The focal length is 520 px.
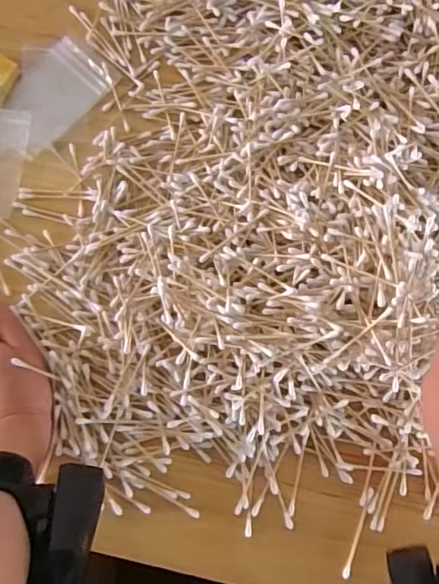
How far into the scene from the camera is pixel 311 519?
455 mm

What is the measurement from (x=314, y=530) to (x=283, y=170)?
31.7 cm

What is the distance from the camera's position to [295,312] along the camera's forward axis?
16.33 inches

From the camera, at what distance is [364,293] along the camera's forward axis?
413mm

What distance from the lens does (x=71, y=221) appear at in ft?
1.532

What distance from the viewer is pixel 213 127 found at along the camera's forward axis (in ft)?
1.558

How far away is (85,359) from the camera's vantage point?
45.7 cm

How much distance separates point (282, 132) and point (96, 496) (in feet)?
1.085

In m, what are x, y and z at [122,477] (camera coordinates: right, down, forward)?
(-0.080, 0.153, 0.443)

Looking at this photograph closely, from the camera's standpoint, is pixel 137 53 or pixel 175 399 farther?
pixel 137 53

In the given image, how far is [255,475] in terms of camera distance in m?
0.450

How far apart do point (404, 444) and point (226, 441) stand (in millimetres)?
154

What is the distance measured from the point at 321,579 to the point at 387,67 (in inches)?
18.50

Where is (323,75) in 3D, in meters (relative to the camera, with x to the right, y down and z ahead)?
(0.098, -0.204, 0.475)

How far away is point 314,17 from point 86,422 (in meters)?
0.418

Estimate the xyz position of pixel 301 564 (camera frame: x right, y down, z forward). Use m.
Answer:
(0.069, 0.228, 0.449)

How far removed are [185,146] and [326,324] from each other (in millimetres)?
214

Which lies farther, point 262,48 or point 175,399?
point 262,48

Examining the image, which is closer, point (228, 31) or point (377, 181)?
point (377, 181)

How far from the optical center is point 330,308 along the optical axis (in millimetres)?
405

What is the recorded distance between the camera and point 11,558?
302 mm
